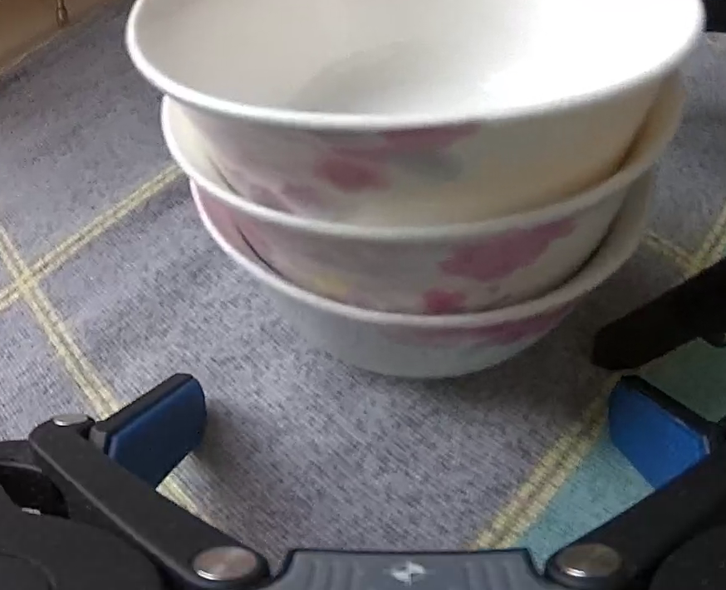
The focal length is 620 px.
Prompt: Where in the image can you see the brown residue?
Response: No brown residue visible.

Prompt: More than 100mm between the camera and the grey checked mat at [0, 242]? Answer yes or no.
Response: Yes.

Prompt: What's the distance to the spot at [332, 477] from the camera position (millimetres)? Leave out the unit.
Response: 145

Prompt: Report the depth value at the spot at [517, 60]. Report lengths in millimetres. Leave out the unit.
Response: 146

